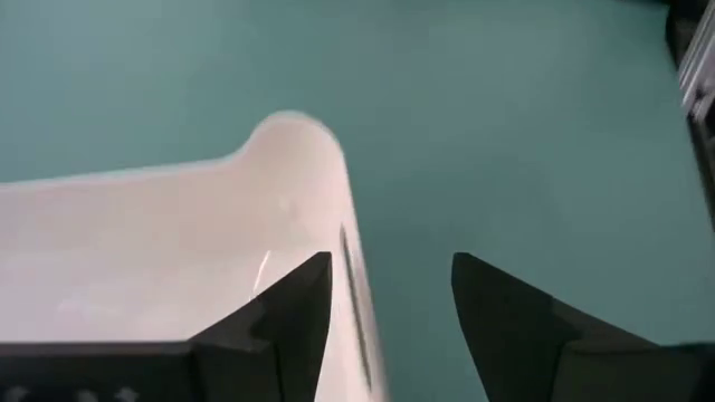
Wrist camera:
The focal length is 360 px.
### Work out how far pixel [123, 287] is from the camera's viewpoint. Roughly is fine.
The depth is 15 cm.

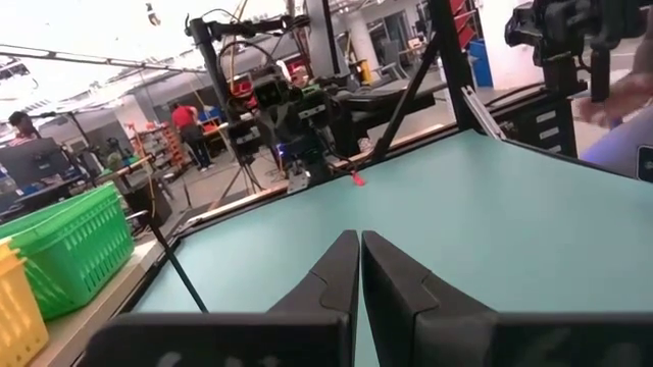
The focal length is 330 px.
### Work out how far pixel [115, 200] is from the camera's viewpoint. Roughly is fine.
The depth is 34 cm.

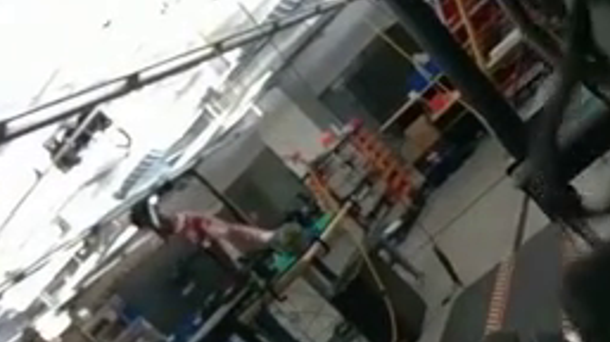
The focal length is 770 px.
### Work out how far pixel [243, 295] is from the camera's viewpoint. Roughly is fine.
The depth is 449 cm.

